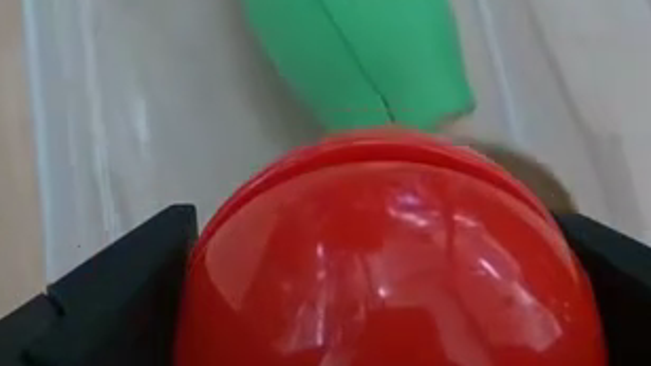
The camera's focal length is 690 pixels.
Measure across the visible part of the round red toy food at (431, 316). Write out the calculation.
True size ≈ 4.9 cm
Endpoints: (180, 316), (597, 316)
Size in the image = 597 - 180 = 417 px
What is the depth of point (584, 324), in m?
0.08
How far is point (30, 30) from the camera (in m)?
0.18
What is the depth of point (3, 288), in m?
0.16
